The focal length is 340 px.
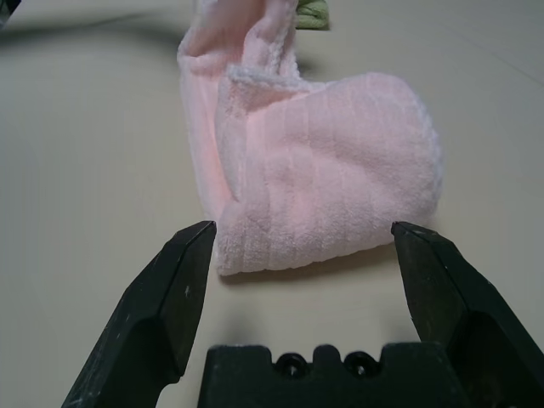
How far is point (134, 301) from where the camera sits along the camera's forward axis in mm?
78

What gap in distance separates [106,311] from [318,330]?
9.5 cm

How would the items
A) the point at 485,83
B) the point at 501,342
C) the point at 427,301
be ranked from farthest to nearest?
the point at 485,83 > the point at 427,301 > the point at 501,342

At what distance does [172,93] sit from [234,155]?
149 millimetres

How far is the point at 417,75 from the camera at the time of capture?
1.232ft

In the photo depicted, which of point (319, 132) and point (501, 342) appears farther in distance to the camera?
point (319, 132)

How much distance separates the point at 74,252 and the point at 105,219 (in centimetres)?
2.4

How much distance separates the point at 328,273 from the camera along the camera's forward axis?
0.576ft

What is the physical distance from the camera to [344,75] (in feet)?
1.15

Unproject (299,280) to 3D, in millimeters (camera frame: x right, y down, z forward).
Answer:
(16, 39, 170)

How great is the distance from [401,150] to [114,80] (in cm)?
24.9

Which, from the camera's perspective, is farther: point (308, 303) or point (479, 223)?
point (479, 223)

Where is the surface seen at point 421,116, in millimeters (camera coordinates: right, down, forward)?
(79, -45, 171)

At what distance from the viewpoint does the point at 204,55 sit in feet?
0.91

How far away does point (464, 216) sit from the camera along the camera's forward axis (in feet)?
0.72

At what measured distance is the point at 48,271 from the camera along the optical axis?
157 mm

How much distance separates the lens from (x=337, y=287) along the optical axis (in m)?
0.17

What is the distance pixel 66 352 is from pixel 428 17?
26.36 inches

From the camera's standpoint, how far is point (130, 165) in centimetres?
21.5

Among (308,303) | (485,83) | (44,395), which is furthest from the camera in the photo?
(485,83)

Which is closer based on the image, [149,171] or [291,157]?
[291,157]

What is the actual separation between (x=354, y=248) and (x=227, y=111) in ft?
0.33

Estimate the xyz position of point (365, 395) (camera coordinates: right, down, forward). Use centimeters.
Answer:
(1.7, 3.2, 5.6)
